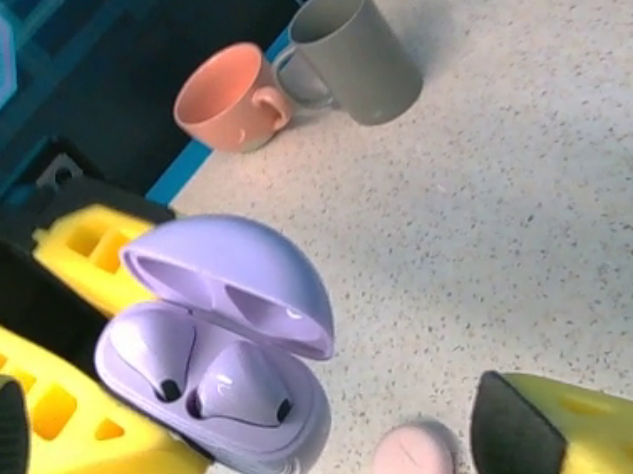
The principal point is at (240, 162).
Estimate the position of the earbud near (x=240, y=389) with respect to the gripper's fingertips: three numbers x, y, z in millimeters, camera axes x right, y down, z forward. (-1, 5, 21)
